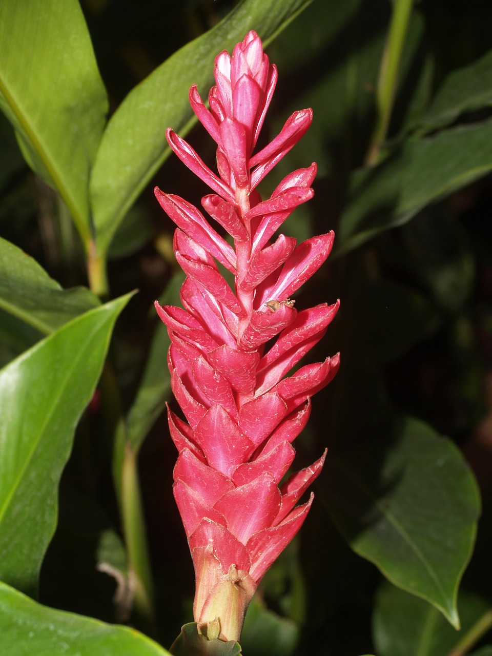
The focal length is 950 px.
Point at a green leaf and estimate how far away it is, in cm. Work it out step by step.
Location: (408, 509)
Edge pixels: (372, 440), (457, 625)
Size in the image = sqrt((457 - 372)**2 + (625 - 440)**2) = 204 px
Physical size ~ 10.5 cm
Depth = focal length * physical size / size in the image = 950 * 10.5 / 204 = 48.9 cm
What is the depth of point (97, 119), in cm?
41.0
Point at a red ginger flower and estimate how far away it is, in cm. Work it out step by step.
Location: (238, 339)
Edge pixels: (238, 637), (251, 32)
Size in the image = sqrt((251 - 238)**2 + (637 - 32)**2) = 605 px
Physical size ~ 20.3 cm
Depth = focal length * physical size / size in the image = 950 * 20.3 / 605 = 31.9 cm
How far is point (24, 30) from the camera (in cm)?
37.3
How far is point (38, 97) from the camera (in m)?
0.390
